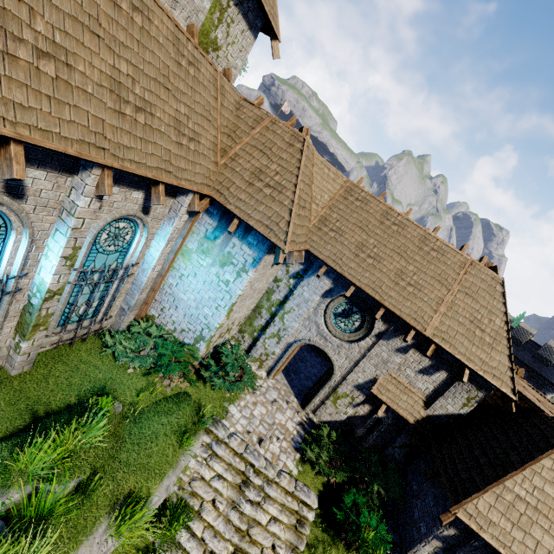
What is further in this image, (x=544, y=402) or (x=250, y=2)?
(x=544, y=402)

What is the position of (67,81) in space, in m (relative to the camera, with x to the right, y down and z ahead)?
(-3.41, -3.17, 4.50)

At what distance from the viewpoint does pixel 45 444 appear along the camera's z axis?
5.44m

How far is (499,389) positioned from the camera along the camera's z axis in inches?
369

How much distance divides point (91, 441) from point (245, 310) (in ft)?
21.0

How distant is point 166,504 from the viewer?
307 inches

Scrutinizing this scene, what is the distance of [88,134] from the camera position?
489 centimetres

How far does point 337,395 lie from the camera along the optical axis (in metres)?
11.6

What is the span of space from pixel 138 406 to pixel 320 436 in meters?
6.71

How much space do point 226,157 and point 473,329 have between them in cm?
1056

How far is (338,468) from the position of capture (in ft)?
33.5

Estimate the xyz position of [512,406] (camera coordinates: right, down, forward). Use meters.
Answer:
(7.87, 4.34, 9.28)

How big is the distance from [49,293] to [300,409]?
10151mm

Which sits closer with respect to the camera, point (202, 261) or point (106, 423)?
point (106, 423)

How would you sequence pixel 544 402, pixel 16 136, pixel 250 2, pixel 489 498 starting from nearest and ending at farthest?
pixel 16 136 < pixel 489 498 < pixel 250 2 < pixel 544 402

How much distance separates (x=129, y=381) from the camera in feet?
28.4

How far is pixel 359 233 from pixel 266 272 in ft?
13.7

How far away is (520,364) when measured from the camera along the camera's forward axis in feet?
89.5

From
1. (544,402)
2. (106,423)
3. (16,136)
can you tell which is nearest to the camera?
(16,136)

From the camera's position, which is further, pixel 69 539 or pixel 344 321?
pixel 344 321

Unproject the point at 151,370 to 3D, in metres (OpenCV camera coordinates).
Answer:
(-4.21, 3.11, 9.27)

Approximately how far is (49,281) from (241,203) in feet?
17.0

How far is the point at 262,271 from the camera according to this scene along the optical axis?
9.80 metres
